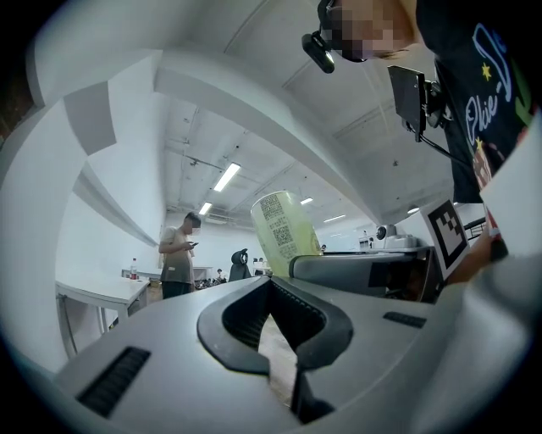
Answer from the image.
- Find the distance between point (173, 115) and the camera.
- 152.7 cm.
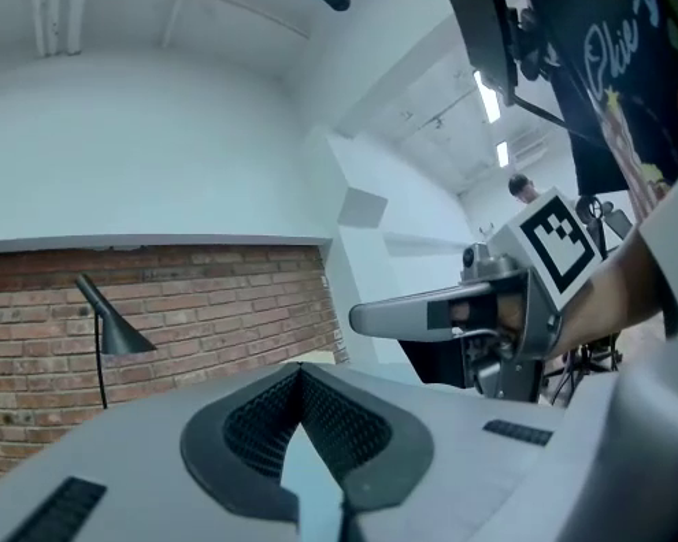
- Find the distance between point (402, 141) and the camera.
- 296.5 cm.
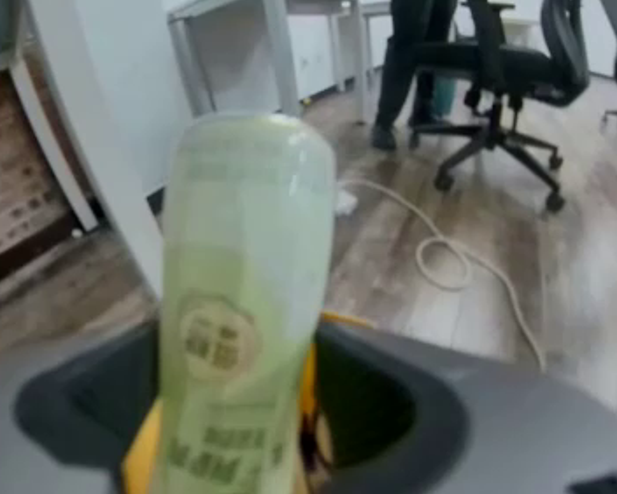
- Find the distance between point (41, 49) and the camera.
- 12.0 cm.
